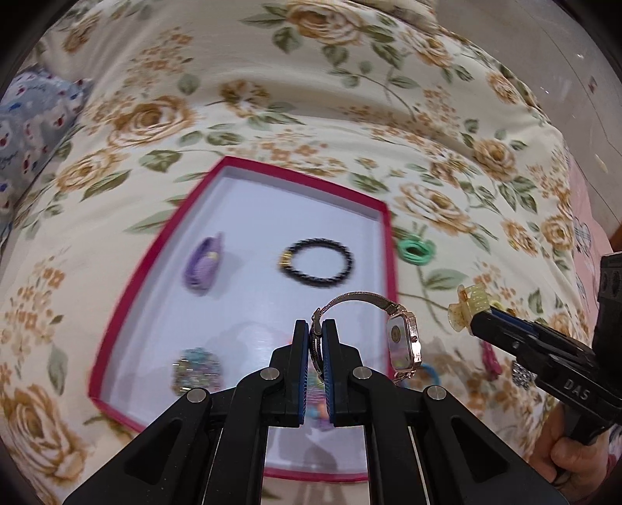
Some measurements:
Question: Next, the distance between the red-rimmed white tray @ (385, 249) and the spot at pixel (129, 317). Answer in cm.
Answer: 25.1 centimeters.

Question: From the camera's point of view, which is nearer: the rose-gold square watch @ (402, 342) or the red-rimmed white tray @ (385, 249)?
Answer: The rose-gold square watch.

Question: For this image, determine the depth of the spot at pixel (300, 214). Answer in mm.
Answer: 266 millimeters.

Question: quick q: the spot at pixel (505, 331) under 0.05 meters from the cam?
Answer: No.

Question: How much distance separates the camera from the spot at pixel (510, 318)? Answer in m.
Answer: 0.142 meters.

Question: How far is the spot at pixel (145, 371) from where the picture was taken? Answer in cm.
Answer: 13.2 centimeters.

